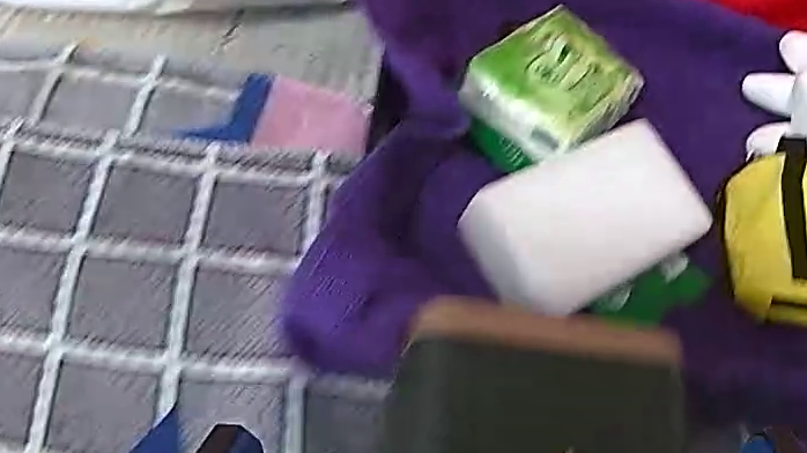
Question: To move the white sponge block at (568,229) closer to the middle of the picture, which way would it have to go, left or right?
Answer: left

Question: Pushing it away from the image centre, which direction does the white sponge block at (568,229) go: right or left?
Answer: right

